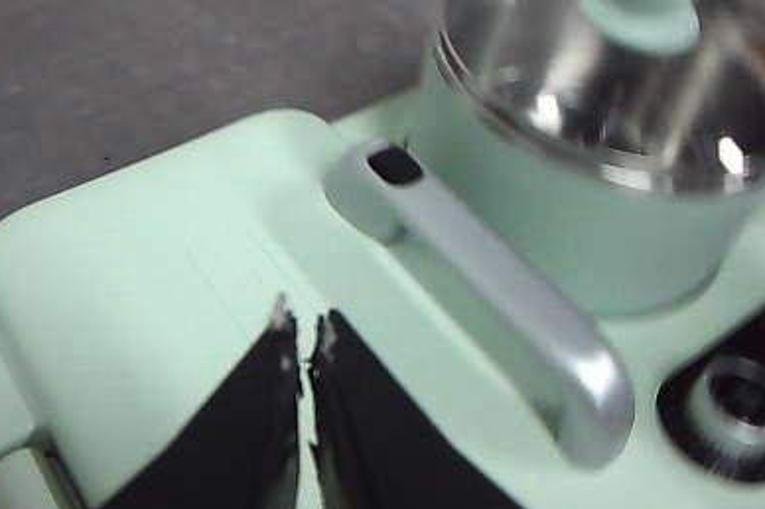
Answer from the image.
Input: How much space is there between your fingertips and the curved chrome handle near (379, 186), in centimetres?
Output: 21.2 cm
Input: Estimate how far from the lens the lid knob is. (Unit: centimetres)
Output: 36.1 cm
Input: For the lid knob, what's the left/right correction for the gripper, in centimetres?
Output: Right by 13.3 cm
